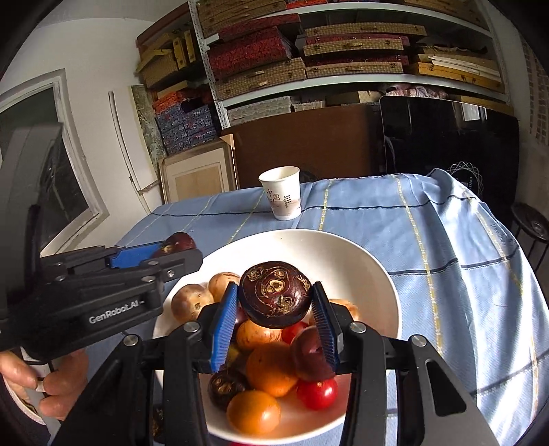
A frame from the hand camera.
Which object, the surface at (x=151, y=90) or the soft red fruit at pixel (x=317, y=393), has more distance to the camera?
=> the surface at (x=151, y=90)
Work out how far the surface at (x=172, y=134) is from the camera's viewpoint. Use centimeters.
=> about 134.1 centimeters
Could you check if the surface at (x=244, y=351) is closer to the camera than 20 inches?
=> yes
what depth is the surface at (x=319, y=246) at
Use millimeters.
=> about 266 millimeters
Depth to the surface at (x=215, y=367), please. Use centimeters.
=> about 6.1 centimeters
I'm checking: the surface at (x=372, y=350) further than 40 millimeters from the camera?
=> yes
